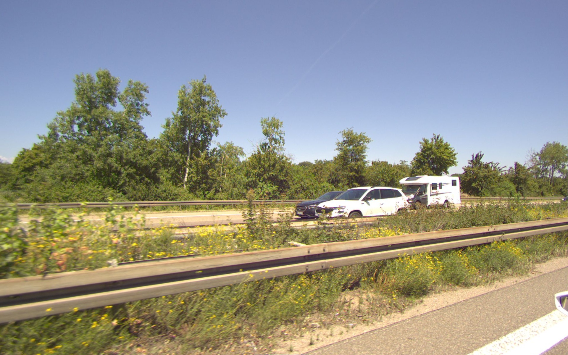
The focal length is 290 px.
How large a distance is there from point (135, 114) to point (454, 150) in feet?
131

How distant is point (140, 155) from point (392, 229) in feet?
74.3

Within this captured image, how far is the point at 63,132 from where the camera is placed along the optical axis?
2217cm

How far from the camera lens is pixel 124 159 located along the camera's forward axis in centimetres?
2183

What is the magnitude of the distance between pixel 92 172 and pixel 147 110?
686cm

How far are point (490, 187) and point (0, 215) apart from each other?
199 ft

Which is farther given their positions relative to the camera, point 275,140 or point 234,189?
point 275,140

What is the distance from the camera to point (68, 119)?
21487 mm

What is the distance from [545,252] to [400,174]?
31.7 metres

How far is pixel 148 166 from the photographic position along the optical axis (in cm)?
2267

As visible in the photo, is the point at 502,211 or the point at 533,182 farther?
the point at 533,182

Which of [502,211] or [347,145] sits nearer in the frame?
[502,211]

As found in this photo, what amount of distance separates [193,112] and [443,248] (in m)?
23.3

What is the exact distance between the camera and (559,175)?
69996mm

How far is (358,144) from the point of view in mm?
33764

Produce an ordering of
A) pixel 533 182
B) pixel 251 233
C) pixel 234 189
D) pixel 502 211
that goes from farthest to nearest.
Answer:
pixel 533 182
pixel 234 189
pixel 502 211
pixel 251 233

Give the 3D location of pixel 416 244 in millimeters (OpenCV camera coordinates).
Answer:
(1972, 942, 4426)

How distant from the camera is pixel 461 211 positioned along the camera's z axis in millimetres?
6199

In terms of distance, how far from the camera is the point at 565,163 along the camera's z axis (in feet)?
208

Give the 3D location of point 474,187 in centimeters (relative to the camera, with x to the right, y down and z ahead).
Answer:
(3312, 137, 5110)

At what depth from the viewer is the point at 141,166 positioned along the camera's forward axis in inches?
877

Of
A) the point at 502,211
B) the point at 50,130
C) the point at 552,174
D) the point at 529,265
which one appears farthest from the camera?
the point at 552,174

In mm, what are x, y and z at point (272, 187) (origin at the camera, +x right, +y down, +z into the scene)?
(-1307, 731, 27732)
